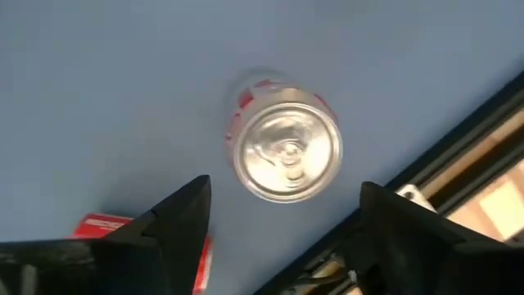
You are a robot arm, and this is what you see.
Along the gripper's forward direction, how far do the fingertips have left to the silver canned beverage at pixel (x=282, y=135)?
0.020 meters.
